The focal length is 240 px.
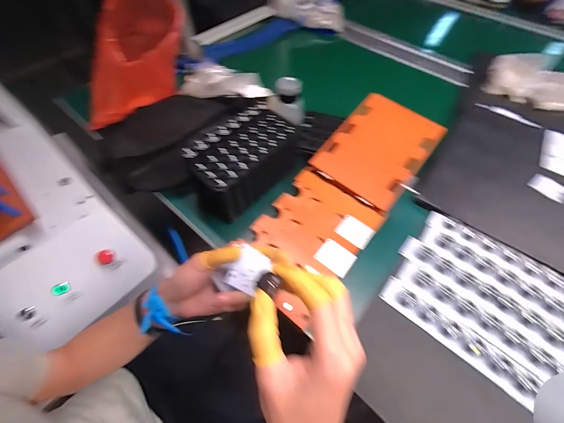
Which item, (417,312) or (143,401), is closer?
(417,312)

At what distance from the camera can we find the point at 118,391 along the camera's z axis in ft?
1.393

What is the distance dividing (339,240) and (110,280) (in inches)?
18.44

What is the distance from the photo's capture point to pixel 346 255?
1.266 feet

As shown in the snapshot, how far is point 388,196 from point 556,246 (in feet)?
1.031

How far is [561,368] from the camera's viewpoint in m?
0.327

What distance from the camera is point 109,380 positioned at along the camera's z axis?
0.432 m

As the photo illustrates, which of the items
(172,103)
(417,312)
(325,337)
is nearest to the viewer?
(325,337)

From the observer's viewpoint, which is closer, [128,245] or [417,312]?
[417,312]

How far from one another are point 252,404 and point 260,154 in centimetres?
42.1

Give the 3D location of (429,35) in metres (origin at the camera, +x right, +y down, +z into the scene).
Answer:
(0.633, -0.753, 1.034)

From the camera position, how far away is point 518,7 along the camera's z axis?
89.7 centimetres

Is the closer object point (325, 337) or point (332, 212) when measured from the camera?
point (325, 337)

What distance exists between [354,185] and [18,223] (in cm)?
59.4

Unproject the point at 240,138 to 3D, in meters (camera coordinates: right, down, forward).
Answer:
(-0.071, -0.126, 0.417)

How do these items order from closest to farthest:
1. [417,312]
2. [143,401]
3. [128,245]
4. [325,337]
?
[325,337]
[417,312]
[143,401]
[128,245]

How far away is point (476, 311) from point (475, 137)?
37.1cm

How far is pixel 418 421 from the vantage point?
0.320 metres

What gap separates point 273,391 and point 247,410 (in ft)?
1.060

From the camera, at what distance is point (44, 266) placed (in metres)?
0.440

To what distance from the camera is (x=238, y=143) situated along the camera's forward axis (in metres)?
0.411

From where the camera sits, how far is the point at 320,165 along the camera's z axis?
0.457m

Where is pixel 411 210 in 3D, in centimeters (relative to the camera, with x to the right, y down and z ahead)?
(24.8, -0.2, 46.3)
